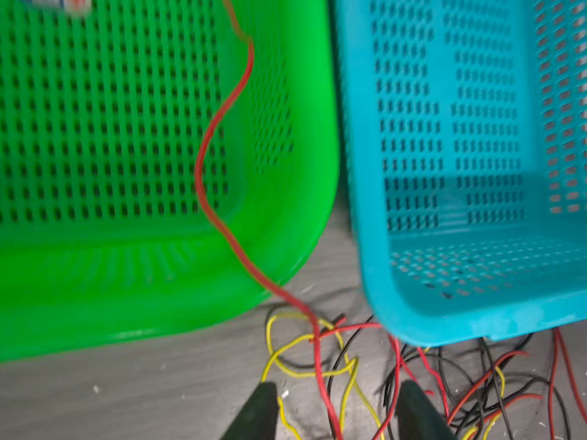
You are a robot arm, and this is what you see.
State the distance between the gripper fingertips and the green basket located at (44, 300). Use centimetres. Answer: about 9.9 centimeters
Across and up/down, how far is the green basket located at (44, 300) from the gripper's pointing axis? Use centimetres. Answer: left by 9.4 centimeters / up by 2.7 centimeters
